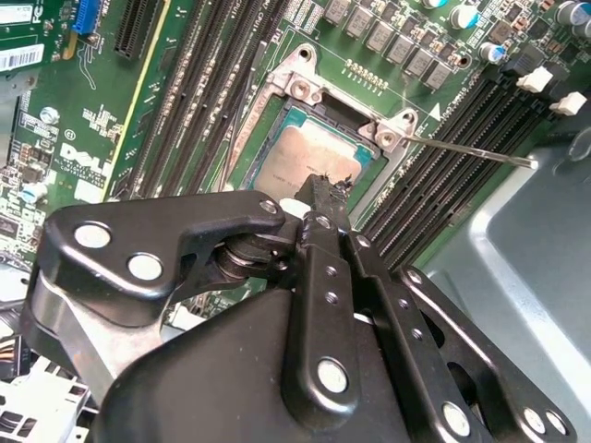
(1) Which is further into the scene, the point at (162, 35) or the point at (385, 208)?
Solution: point at (385, 208)
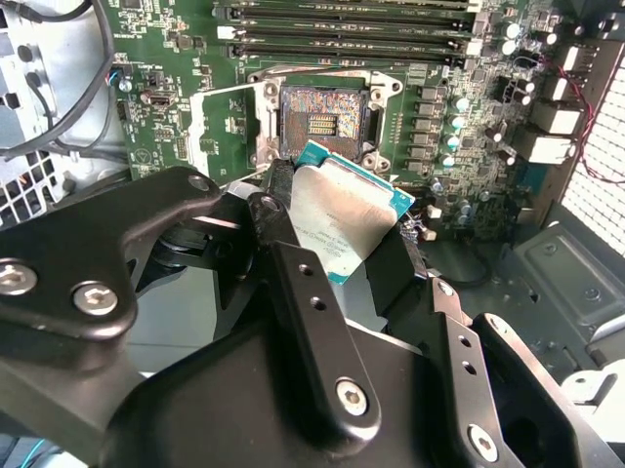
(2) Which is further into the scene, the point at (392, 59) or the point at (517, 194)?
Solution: point at (517, 194)
